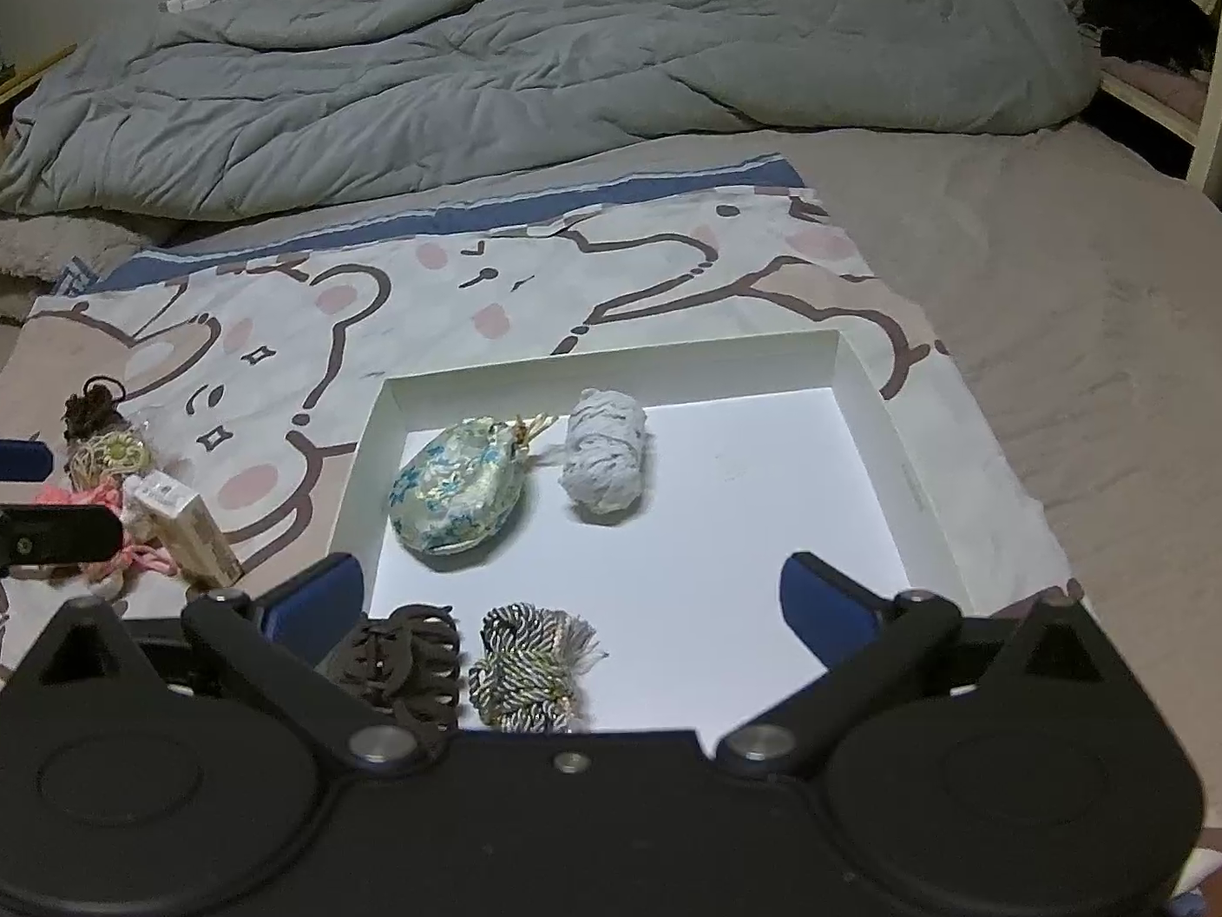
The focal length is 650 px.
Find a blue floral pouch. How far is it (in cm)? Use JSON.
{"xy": [455, 494], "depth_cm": 36.6}
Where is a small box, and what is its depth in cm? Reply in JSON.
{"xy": [189, 533], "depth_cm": 32.8}
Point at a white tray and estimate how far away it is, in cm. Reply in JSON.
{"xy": [778, 451], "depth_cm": 40.2}
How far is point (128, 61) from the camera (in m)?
0.80
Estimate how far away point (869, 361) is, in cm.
42.9
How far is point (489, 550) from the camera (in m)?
0.37
